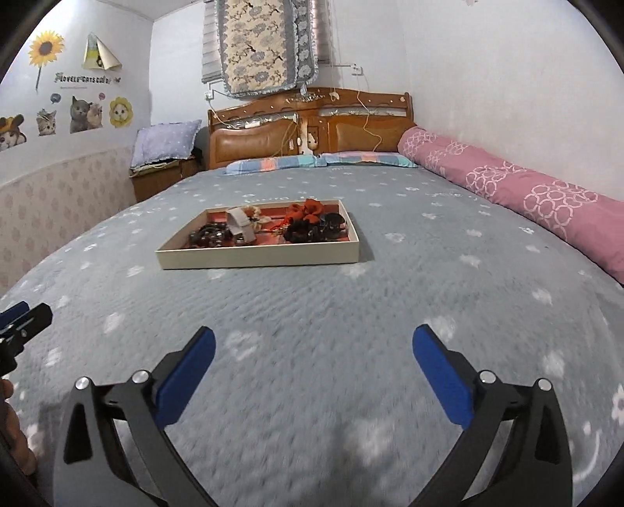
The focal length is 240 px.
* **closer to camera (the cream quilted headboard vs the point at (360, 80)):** No cream quilted headboard visible.
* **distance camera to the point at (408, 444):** 4.5 inches.
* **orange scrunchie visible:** Yes.
